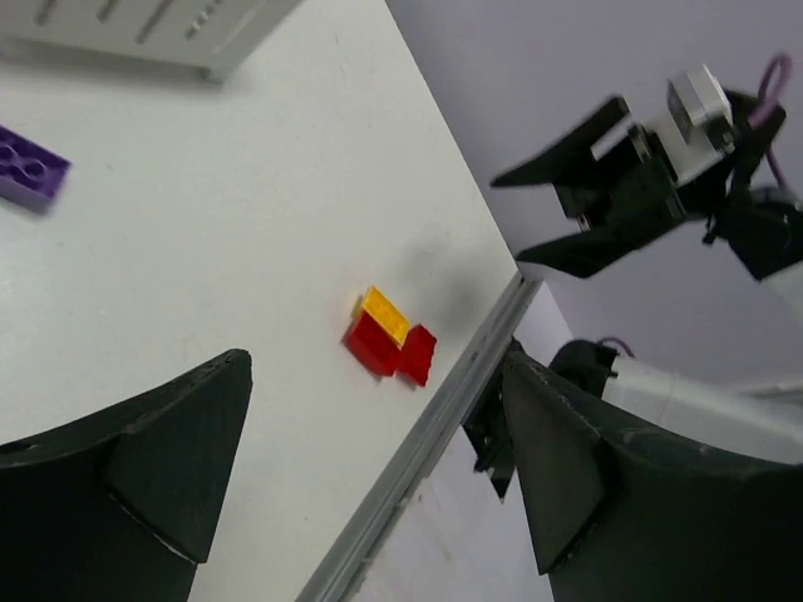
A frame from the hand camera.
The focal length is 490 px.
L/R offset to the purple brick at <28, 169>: Left: 21.8 centimetres.
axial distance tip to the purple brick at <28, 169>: 16.9 centimetres.
